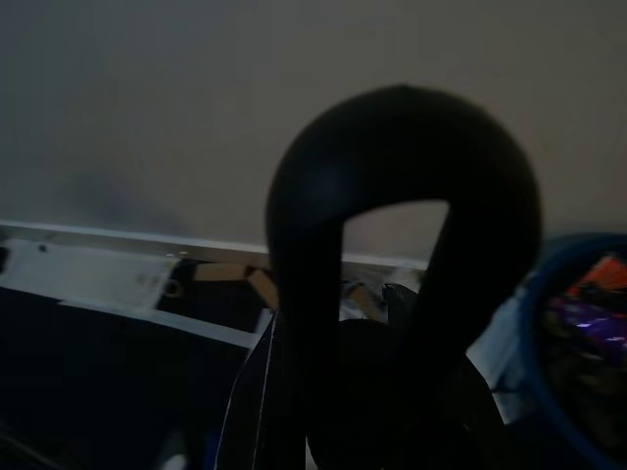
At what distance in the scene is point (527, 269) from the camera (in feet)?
0.18

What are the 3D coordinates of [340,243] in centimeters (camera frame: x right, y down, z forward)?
(0.4, 0.2, 6.0)

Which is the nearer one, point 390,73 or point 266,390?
point 266,390

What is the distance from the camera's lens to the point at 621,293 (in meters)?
0.45

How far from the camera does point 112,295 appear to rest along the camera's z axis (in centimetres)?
87.1

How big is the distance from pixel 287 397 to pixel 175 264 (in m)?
0.84

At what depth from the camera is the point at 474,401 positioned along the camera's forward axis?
6.7cm

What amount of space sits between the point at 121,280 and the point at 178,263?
0.471 ft

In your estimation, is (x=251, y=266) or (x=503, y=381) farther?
(x=251, y=266)

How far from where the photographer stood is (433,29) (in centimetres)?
33.1

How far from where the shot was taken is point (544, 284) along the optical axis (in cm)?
43.2

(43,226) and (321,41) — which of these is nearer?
(321,41)

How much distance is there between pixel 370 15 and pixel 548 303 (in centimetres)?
36.7

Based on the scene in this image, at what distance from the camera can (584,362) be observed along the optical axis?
0.42 meters

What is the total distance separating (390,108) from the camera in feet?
0.32

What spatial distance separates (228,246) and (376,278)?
0.951 feet

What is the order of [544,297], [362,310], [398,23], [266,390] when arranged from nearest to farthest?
[266,390]
[398,23]
[544,297]
[362,310]

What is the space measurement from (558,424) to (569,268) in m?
0.17

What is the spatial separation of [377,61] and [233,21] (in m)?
0.14

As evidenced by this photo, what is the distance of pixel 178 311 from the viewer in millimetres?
801

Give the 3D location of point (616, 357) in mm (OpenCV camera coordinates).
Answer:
(319, 133, 411)

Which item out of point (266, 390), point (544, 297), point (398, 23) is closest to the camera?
point (266, 390)

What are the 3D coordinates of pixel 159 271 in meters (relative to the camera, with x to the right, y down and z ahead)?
(-0.333, 0.089, 0.863)
